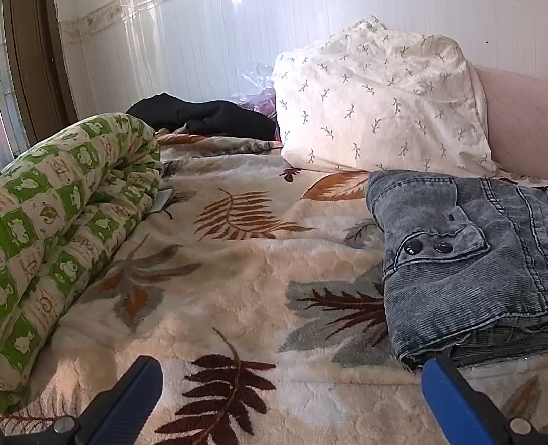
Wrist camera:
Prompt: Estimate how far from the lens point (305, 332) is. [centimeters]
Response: 23

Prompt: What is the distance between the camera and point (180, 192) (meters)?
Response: 0.50

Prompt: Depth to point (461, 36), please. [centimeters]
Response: 63

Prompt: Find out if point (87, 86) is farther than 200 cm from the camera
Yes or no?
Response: No

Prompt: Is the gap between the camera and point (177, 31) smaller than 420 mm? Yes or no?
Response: No

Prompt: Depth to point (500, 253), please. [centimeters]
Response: 17

